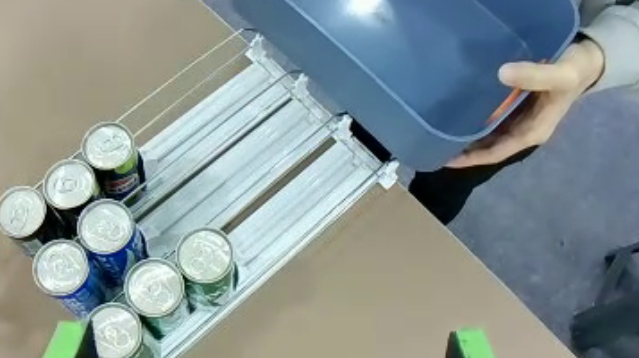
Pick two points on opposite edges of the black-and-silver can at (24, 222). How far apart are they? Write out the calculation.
True size ≈ 4.8 cm
Edges: (10, 237), (46, 201)
Size in pixels = √((46 − 10)² + (237 − 201)²) = 51 px
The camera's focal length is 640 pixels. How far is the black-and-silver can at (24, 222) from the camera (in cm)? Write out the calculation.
Depth = focal length × true size / size in pixels = 640 × 4.8 / 51 = 60.2 cm
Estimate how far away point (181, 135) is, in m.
0.754
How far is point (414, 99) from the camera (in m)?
0.561
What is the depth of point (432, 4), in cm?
59.4
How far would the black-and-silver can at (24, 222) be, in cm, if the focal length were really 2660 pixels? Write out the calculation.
Depth = focal length × true size / size in pixels = 2660 × 4.8 / 51 = 250.4 cm
